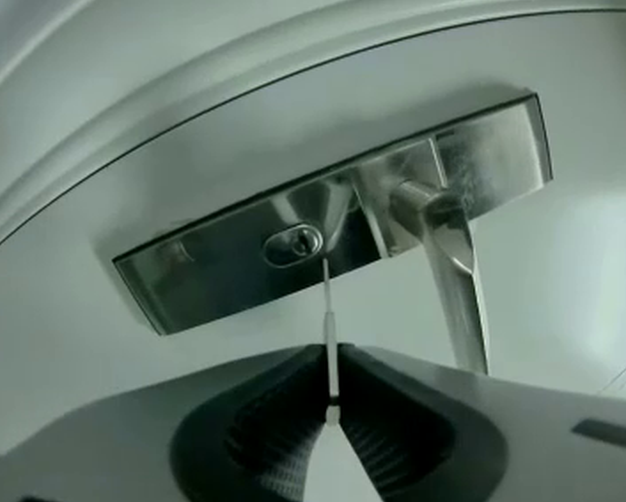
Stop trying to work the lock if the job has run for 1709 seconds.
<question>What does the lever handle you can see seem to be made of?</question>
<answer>It seems to be made of shiny metal.</answer>
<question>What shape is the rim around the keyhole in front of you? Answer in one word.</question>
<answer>Oval</answer>
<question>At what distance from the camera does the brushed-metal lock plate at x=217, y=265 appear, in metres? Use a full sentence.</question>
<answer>The image puts the brushed-metal lock plate at x=217, y=265 at a depth of 0.171 m.</answer>
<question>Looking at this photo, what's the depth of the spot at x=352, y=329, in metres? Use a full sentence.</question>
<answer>The camera sees the spot at x=352, y=329 at a depth of 0.207 m.</answer>
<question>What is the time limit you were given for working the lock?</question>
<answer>The time limit is 1709 seconds.</answer>
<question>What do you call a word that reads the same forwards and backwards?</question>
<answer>A palindrome</answer>
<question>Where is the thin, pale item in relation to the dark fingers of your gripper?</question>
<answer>Between the two fingers</answer>
